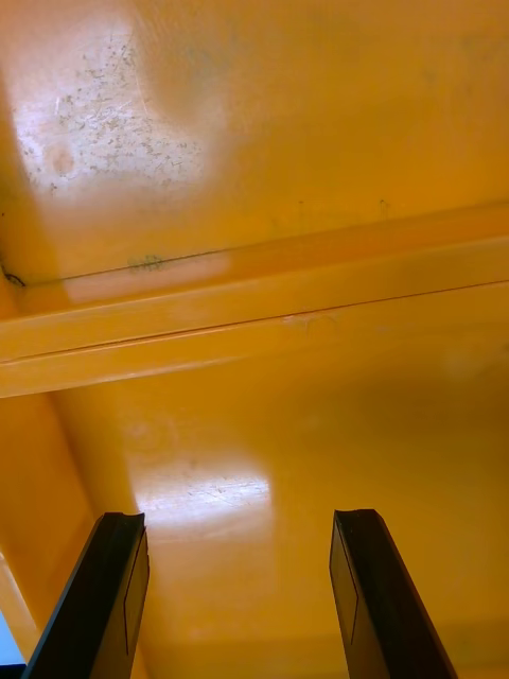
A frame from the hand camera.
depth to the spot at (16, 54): 18.4 cm
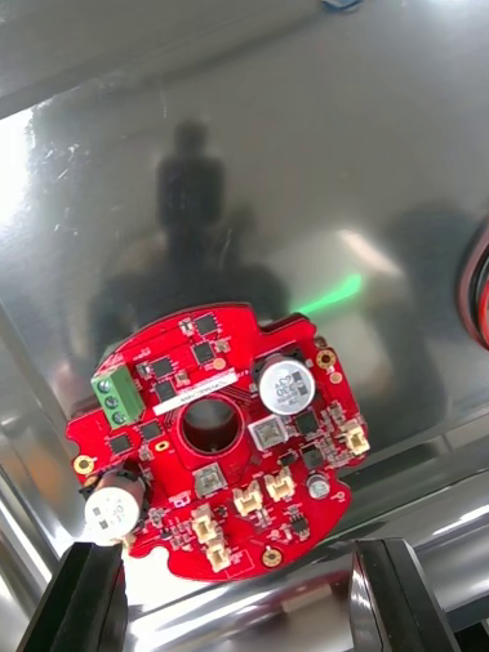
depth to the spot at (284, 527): 16.7 cm
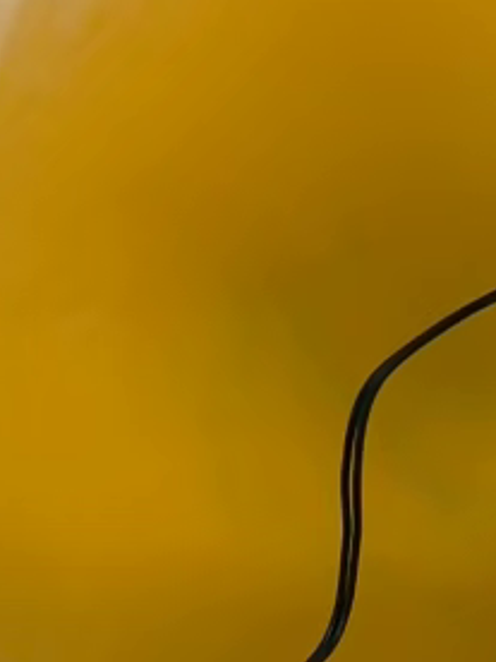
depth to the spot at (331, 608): 14.5 cm
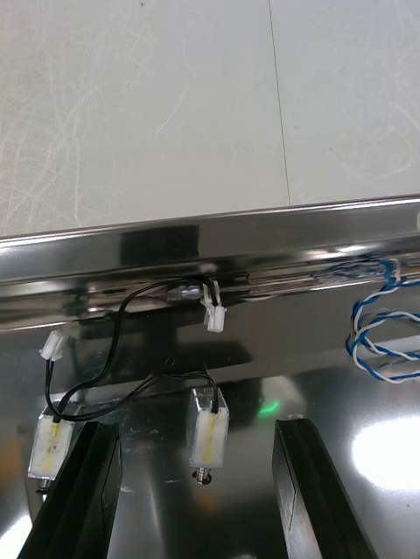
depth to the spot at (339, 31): 12.5 cm
